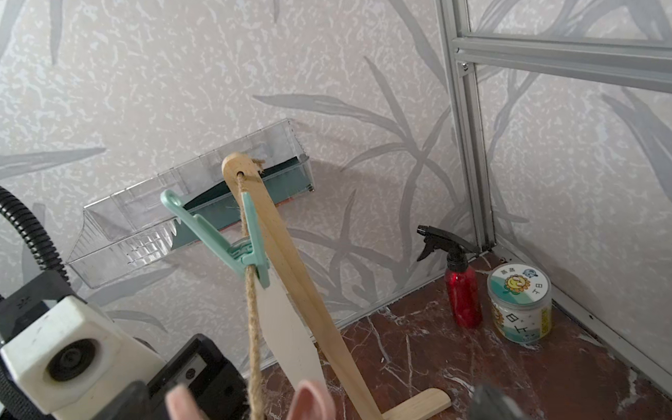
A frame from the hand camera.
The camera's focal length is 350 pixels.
lens-to-spot at 446,320 distance	64.9 cm
depth offset the spot at 326,195 relative to the spot at 638,25	28.7 cm
closer to viewer the spot at 20,309 vs the spot at 519,335	the spot at 20,309
measured distance the spot at 446,320 to the spot at 452,55	42.7 cm
the spot at 496,155 distance from lens	64.5 cm
the spot at 452,55 range from camera	57.9 cm
